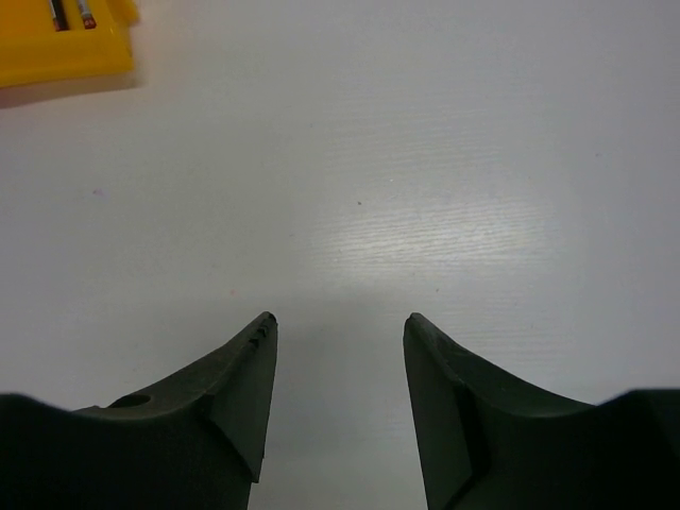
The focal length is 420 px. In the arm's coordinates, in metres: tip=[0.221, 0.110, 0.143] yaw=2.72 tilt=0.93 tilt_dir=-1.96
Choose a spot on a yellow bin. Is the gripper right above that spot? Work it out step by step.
Yellow bin: at (36, 53)
Where the gripper would land: (352, 308)
Offset right in the picture ~ -0.210 m
Offset up in the picture ~ 0.175 m
Picture right, in the arm's axes = (cos(yaw), sin(yaw)) = (cos(2.72), sin(2.72)) = (-0.912, 0.409)
Picture up, in the arm's axes = (-sin(yaw), cos(yaw)) = (-0.409, -0.912)
Move = offset right * picture right + offset up * picture up = -0.210 * (-0.912, 0.409) + 0.175 * (-0.409, -0.912) = (0.120, -0.245) m
Goal = tip + move = (0.221, 0.110) + (0.120, -0.245) = (0.341, -0.135) m
Length of the move = sqrt(0.120**2 + (-0.245)**2) = 0.273 m
Lined up (within 0.02 m)? 0.273 >= 0.02, so no
